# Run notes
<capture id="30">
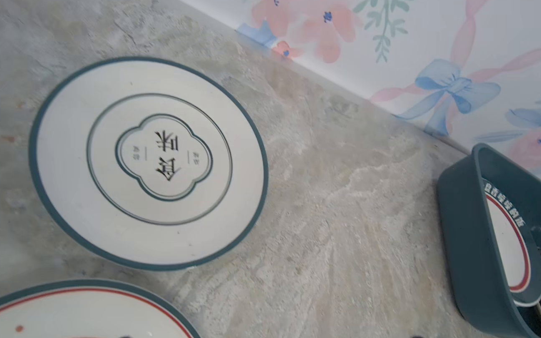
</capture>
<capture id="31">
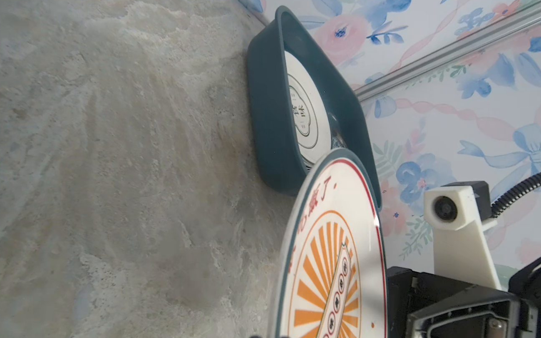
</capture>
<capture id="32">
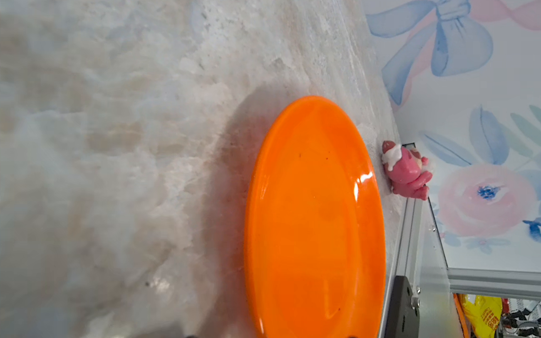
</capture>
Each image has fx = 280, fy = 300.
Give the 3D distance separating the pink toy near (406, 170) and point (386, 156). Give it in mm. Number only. 22
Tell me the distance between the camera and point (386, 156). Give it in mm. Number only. 281
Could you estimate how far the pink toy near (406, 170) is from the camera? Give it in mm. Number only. 274
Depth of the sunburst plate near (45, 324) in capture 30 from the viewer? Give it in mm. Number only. 164
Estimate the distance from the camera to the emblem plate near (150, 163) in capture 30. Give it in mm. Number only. 241
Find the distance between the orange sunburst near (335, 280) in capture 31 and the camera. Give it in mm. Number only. 161
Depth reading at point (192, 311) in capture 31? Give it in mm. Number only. 229
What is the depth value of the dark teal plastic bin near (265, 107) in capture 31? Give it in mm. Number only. 351
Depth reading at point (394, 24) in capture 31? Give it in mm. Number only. 610
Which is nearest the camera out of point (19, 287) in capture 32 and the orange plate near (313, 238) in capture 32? point (19, 287) in capture 32
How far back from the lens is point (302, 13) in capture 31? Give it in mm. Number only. 536
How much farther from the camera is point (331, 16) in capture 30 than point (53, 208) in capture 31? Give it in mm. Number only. 194
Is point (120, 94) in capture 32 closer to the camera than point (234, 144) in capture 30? yes
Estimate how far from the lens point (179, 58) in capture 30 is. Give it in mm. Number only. 304
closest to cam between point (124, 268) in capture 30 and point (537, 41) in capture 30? point (124, 268) in capture 30
